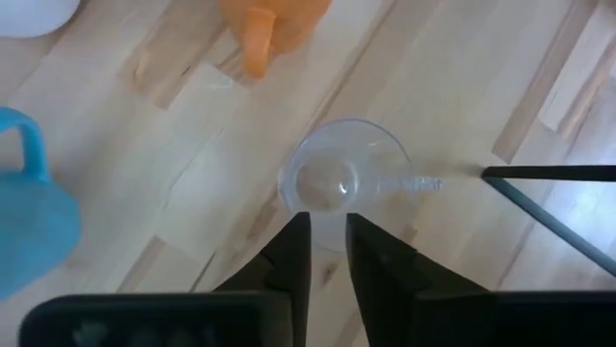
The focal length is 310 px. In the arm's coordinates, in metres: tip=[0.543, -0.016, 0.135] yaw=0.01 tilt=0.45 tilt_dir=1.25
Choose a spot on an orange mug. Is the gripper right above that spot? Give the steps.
Orange mug: at (272, 24)
Where the gripper would land: (292, 206)
Gap right in the picture ≈ -0.021 m
Gap up in the picture ≈ 0.101 m
Picture right, in the arm's axes = (cos(yaw), sin(yaw)) = (cos(0.01), sin(0.01)) = (1.000, 0.010)
Picture up, in the arm's axes = (-sin(yaw), cos(yaw)) = (-0.010, 1.000)
Move = gap right · picture right + gap up · picture up = -0.021 · (1.000, 0.010) + 0.101 · (-0.010, 1.000) = (-0.022, 0.101) m
Target = tip + move = (0.543, -0.016) + (-0.022, 0.101) = (0.521, 0.085) m
Distance to move = √((-0.022)² + 0.101²) = 0.103 m
Lined up (within 0.02 m)? 0.103 ≥ 0.02, so no
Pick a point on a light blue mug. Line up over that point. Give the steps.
Light blue mug: at (39, 211)
Where the gripper would land: (292, 206)
Gap right in the picture ≈ -0.146 m
Gap up in the picture ≈ 0.000 m
Picture right, in the arm's axes = (cos(yaw), sin(yaw)) = (cos(0.01), sin(0.01)) = (1.000, 0.010)
Picture up, in the arm's axes = (-sin(yaw), cos(yaw)) = (-0.010, 1.000)
Move = gap right · picture right + gap up · picture up = -0.146 · (1.000, 0.010) + 0.000 · (-0.010, 1.000) = (-0.146, -0.001) m
Target = tip + move = (0.543, -0.016) + (-0.146, -0.001) = (0.397, -0.017) m
Distance to move = √((-0.146)² + (-0.001)²) = 0.146 m
Lined up before moving (within 0.02 m)? 0.146 ≥ 0.02, so no
